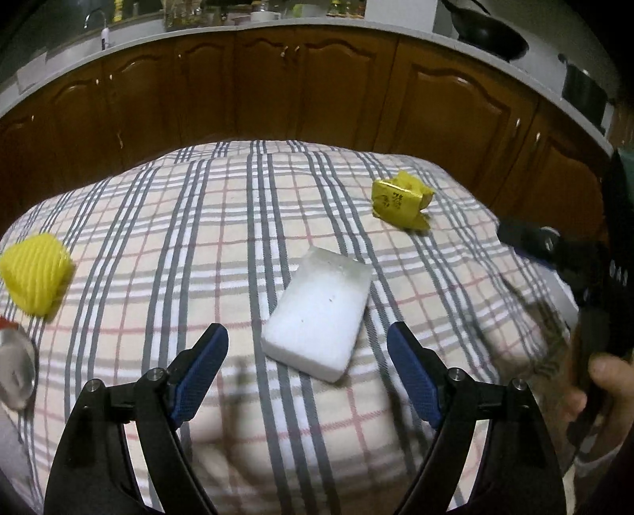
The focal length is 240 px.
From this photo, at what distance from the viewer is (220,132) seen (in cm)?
123.6

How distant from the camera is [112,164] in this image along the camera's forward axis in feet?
2.819

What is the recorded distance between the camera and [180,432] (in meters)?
0.104

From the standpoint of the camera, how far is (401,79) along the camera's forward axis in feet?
1.847

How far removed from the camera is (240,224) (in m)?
0.219

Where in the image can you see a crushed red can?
[14,366]

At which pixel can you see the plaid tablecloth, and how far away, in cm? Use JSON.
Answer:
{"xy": [221, 222], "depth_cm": 21.8}

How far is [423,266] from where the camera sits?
0.686 ft

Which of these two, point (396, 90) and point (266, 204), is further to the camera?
point (396, 90)

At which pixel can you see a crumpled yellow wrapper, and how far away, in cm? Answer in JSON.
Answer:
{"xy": [400, 204], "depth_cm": 21.8}

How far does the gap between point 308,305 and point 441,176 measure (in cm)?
32.6

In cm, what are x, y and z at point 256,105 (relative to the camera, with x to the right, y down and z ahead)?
(-25.4, -80.7, 107.0)

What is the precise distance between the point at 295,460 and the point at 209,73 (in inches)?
57.28

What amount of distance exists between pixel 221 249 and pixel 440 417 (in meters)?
0.189

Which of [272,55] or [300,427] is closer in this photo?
[300,427]

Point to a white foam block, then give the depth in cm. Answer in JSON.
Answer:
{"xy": [319, 310], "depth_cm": 13.8}

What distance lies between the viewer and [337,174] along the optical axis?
11.49 inches

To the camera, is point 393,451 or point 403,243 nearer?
point 393,451

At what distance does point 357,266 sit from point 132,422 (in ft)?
0.619

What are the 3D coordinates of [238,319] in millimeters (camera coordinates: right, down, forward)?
(-45, 40, 159)

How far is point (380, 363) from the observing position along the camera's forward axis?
0.486 ft

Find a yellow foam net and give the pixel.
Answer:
(35, 273)
